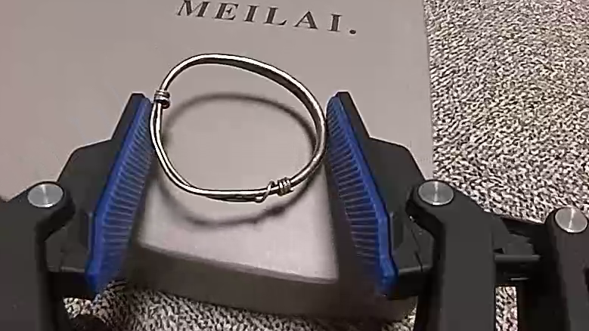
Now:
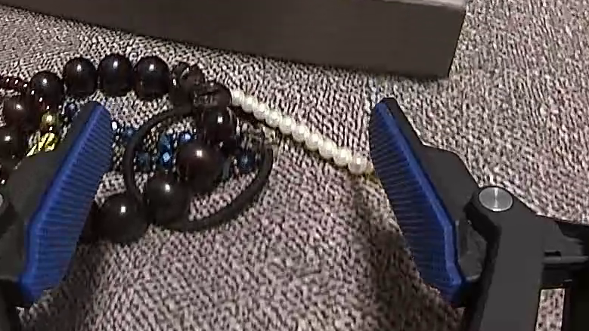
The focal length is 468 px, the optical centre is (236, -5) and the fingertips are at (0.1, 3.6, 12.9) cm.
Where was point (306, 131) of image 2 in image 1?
out of view
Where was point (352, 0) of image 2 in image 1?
[266, 278]
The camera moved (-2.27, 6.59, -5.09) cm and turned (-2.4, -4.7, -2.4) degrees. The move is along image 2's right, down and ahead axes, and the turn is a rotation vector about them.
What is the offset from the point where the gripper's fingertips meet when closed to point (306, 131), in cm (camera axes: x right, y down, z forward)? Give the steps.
Same point in image 1: out of view, so can't triangulate
Estimated depth ≈ 14.6 cm
Right of the camera ≈ 2.3 cm
Down from the camera ≈ 4.4 cm
From the fingertips = (right, down, depth) - fingertips = (2.3, 4.4, 14.6) - (0.1, 3.6, 12.9) = (2.2, 0.8, 1.7) cm
Between the fingers? maybe
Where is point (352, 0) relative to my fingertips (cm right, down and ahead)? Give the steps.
Same point in image 1: (266, 278)
Lens distortion: too large to triangulate
Estimated depth ≈ 15.3 cm
Right of the camera = (x - centre x) × depth / focal length = (352 - 236) × 15.3 / 468 = 3.8 cm
Down from the camera = (y - centre y) × depth / focal length = (0 - (-5)) × 15.3 / 468 = 0.2 cm
From the fingertips = (right, down, depth) - fingertips = (3.8, 0.2, 15.3) - (0.1, 3.6, 12.9) = (3.7, -3.4, 2.4) cm
Between the fingers? no
